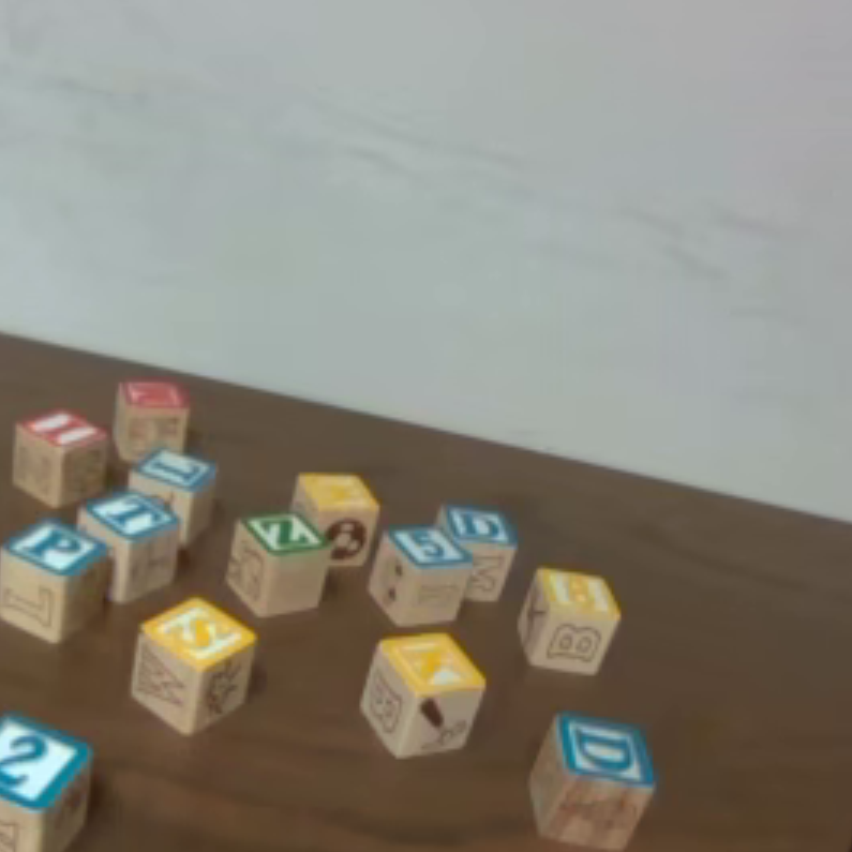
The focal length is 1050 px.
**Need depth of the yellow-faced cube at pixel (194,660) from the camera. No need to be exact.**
I'd estimate 34 centimetres.

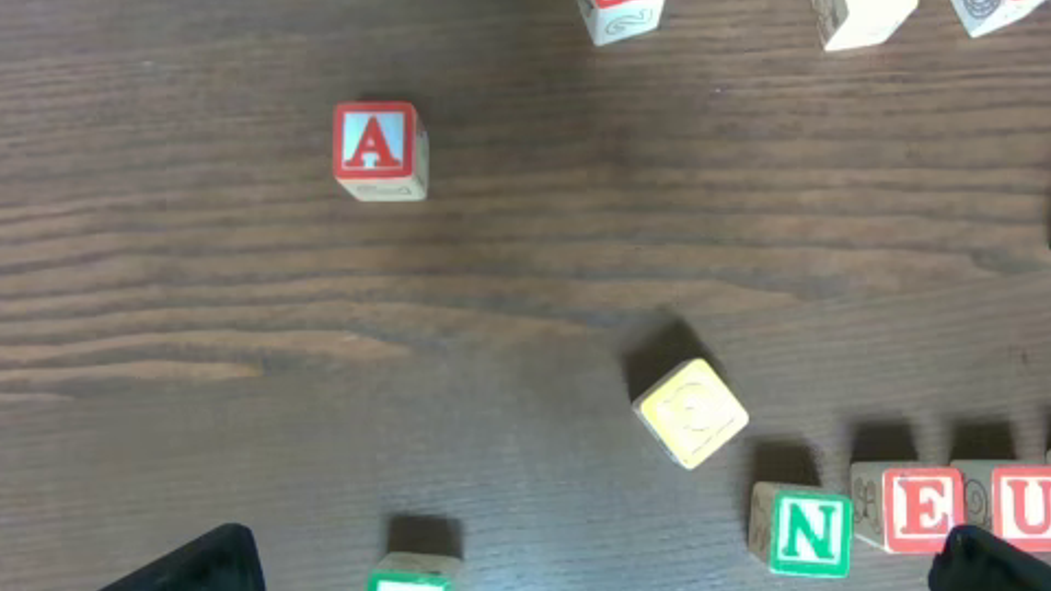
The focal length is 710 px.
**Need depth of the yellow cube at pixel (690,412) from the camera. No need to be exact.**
I'd estimate 26 centimetres.

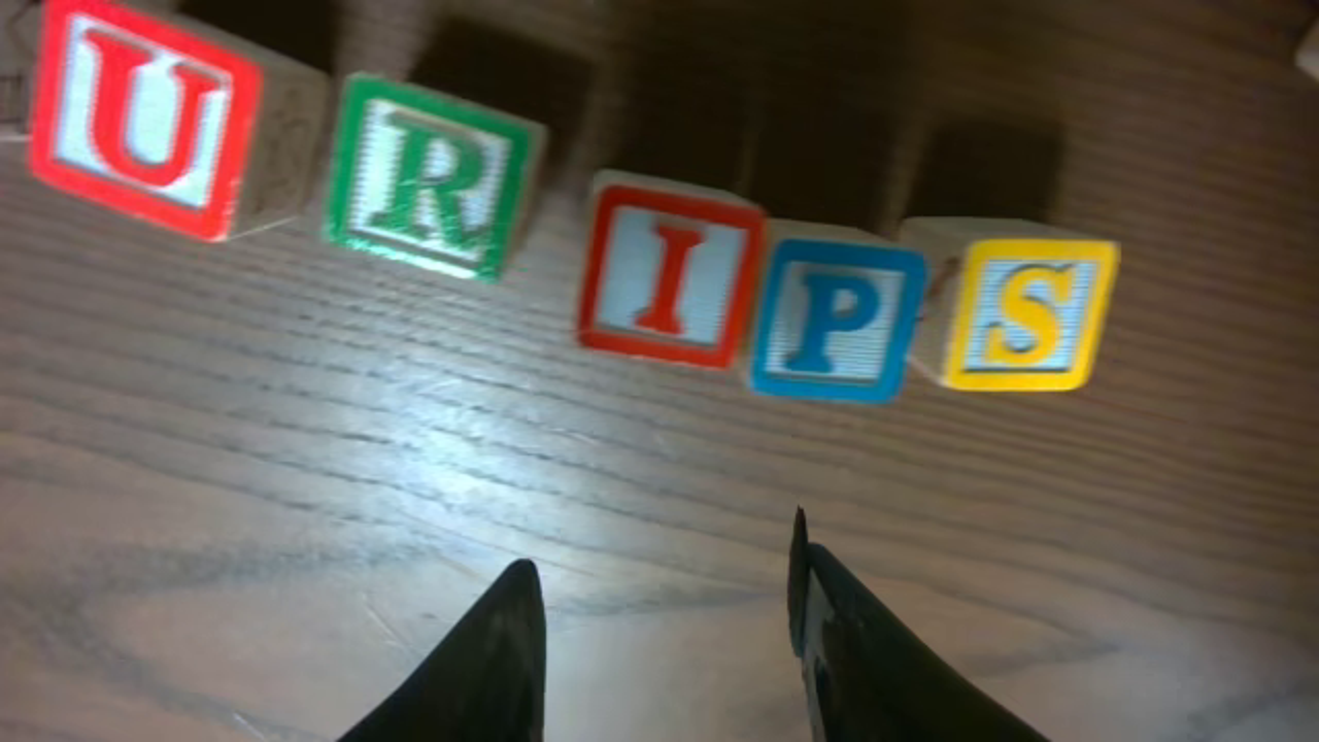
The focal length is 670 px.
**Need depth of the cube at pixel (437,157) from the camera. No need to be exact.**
I'd estimate 11 centimetres.

